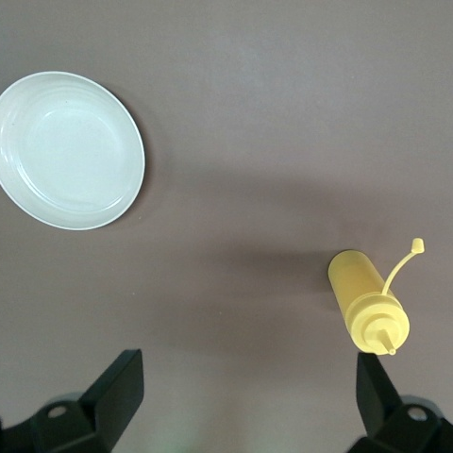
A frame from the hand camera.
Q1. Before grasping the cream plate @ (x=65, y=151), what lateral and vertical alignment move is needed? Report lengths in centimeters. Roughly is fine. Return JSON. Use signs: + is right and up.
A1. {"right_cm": -27, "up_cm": 12}

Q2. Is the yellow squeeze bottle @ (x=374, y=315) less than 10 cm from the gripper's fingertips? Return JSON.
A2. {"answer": false}

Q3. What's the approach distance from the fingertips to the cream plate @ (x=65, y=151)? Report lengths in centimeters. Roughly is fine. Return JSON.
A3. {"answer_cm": 33}

